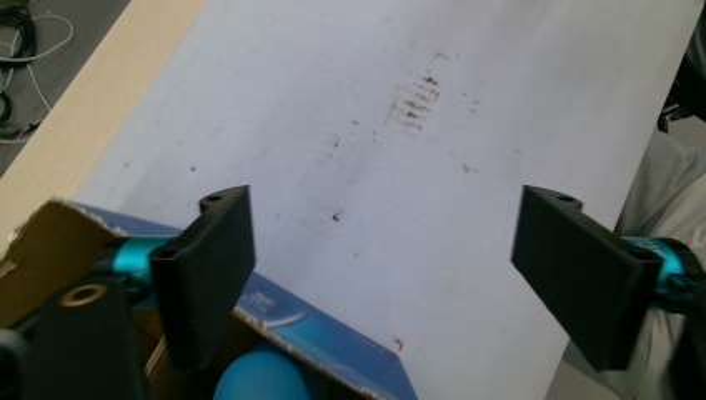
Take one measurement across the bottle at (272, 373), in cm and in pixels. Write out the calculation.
Real span ≈ 4.2 cm
Edge pixels: (223, 373), (303, 373)
Span in pixels = 303 - 223 = 80 px
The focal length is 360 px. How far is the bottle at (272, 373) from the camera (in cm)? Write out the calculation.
Depth = focal length * real span / span in pixels = 360 * 4.2 / 80 = 18.9 cm
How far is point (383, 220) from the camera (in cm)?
36.3
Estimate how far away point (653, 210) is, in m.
0.492
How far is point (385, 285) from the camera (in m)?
0.352
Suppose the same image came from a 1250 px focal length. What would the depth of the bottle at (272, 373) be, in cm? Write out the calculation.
Depth = focal length * real span / span in pixels = 1250 * 4.2 / 80 = 65.6 cm
